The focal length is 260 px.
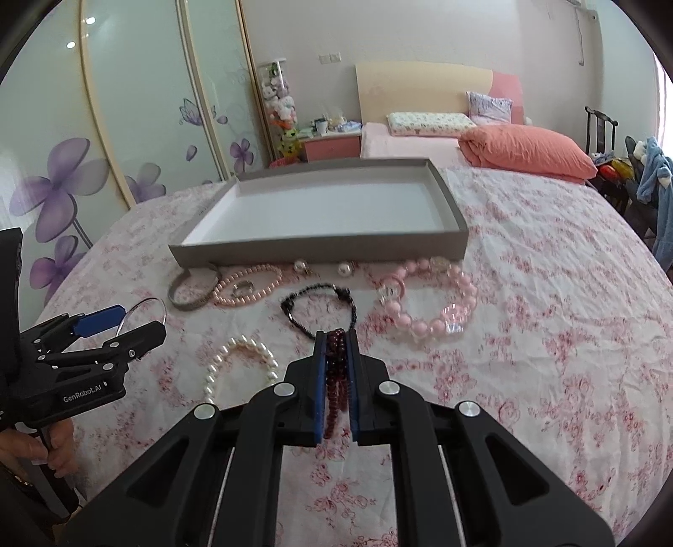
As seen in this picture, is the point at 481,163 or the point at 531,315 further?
the point at 481,163

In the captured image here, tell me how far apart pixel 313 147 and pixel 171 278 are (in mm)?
1897

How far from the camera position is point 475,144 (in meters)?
1.060

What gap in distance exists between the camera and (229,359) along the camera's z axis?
185 mm

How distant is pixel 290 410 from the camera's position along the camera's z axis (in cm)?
6.7

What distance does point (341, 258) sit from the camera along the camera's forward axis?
9.57 inches

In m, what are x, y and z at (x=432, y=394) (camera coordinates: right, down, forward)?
(0.061, 0.077, 0.144)

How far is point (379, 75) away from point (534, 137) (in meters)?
1.372

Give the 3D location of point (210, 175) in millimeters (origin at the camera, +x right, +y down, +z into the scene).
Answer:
(-802, -627, 1442)

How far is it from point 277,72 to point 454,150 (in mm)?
1501

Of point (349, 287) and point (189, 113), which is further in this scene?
point (189, 113)

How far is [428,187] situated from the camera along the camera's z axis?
34.1 cm

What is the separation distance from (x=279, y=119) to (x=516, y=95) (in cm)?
211.0

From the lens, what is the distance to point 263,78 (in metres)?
1.653

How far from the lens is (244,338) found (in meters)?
0.194

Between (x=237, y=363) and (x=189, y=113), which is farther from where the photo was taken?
(x=189, y=113)

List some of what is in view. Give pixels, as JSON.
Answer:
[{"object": "white pearl bracelet", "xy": [240, 366]}, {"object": "dark red bead string", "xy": [335, 379]}, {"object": "pink bead bracelet", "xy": [429, 307]}]

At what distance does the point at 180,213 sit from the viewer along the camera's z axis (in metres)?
0.425
